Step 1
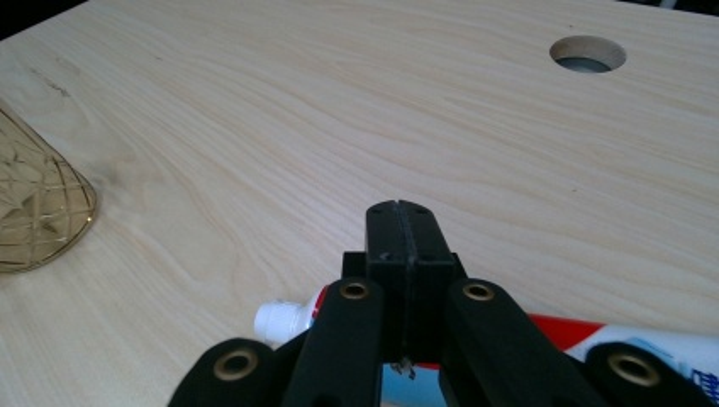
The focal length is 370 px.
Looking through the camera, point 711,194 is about 184 millimeters away.
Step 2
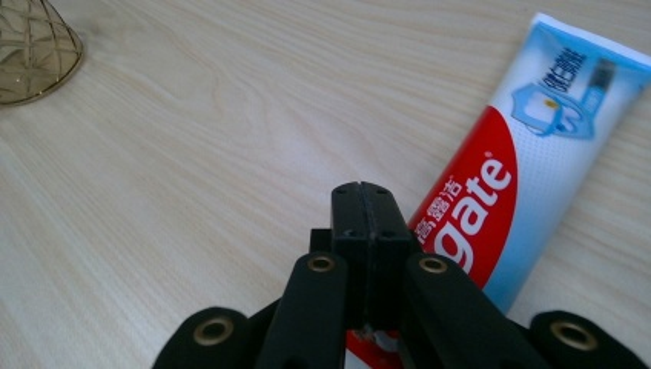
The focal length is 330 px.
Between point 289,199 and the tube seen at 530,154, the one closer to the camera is the tube seen at 530,154.
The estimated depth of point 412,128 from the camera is 161 millimeters.
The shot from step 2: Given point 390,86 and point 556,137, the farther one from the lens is point 390,86.
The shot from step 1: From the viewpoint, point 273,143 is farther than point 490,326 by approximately 192 millimeters.
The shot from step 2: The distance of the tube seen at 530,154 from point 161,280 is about 155 millimeters.
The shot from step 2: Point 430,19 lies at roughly 199 millimeters from the camera.
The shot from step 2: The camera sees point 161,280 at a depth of 141 millimeters.
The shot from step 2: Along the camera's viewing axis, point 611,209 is 129 millimeters out.
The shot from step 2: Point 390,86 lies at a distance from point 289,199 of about 81 millimeters.
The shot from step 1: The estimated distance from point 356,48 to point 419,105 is 97 millimeters.
